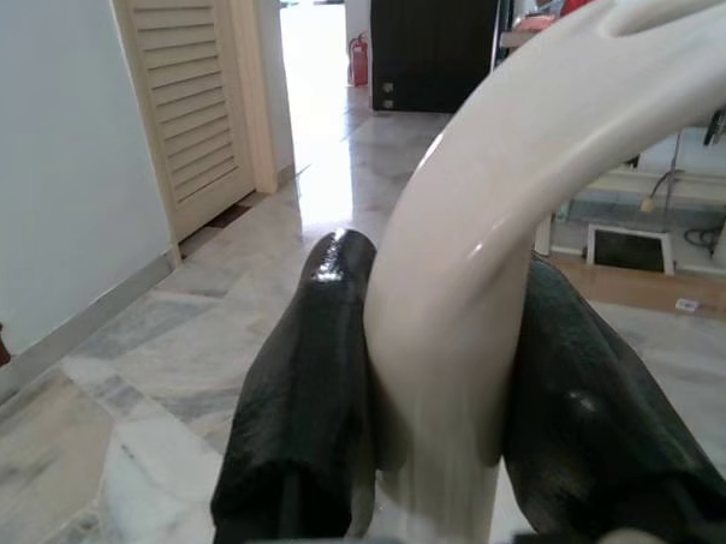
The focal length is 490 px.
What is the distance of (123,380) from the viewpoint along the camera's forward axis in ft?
3.728

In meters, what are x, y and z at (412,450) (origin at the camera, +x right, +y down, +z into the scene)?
(0.007, 0.025, 0.068)

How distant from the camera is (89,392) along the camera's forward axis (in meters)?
1.105

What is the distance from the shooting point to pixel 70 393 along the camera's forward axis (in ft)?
3.619

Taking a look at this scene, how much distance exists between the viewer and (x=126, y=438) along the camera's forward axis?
3.255 feet

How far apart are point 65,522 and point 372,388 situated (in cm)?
103.4

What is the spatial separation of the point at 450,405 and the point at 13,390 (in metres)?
1.328

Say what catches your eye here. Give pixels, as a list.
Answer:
- dustpan handle (523, 184)

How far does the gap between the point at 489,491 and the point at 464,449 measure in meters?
0.015

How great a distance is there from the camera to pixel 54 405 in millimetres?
1072

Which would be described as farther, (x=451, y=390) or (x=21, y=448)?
(x=21, y=448)

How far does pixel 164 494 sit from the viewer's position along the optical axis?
2.921 feet

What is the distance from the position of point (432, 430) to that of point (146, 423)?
43.48 inches

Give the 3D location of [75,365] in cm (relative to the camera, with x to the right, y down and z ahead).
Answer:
(-69.7, 22.7, 118.2)

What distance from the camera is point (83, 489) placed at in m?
0.903

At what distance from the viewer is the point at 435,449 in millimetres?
67

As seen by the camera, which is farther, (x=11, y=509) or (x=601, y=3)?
(x=11, y=509)
